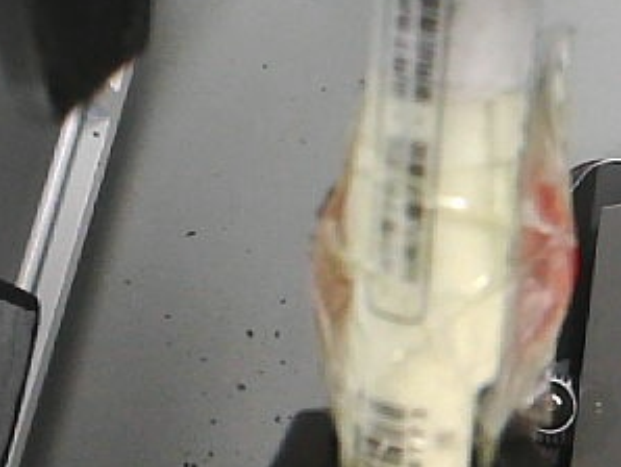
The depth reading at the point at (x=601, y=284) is 90.0 centimeters.
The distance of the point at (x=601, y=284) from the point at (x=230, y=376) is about 41.6 centimeters.
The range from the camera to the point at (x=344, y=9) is 119.2 centimeters.
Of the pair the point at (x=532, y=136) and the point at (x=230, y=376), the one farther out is the point at (x=230, y=376).
